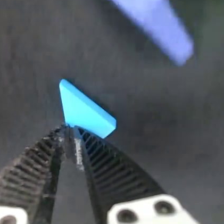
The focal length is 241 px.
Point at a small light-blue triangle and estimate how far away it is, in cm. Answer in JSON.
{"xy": [84, 110], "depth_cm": 11.9}
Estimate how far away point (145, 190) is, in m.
0.087
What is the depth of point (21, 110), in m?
0.126
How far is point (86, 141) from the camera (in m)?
0.117
